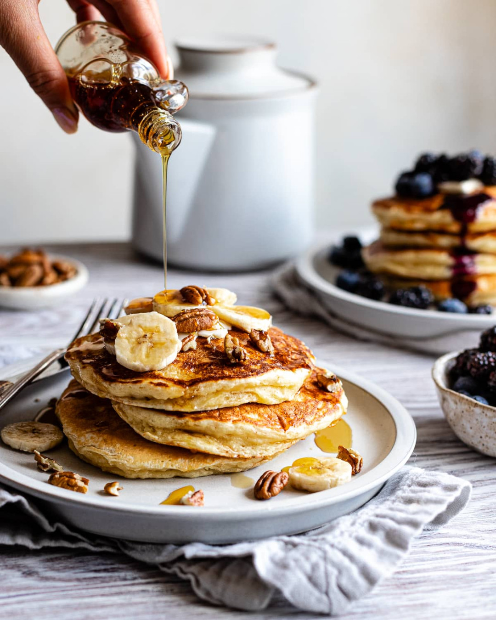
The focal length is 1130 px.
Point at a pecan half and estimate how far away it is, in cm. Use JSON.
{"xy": [194, 320], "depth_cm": 56.7}
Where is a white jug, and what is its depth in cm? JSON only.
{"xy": [231, 162], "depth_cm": 86.1}
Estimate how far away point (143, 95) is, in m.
0.608
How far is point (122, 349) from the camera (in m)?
0.543
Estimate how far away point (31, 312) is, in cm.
80.6
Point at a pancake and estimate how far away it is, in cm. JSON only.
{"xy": [196, 374], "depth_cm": 54.3}
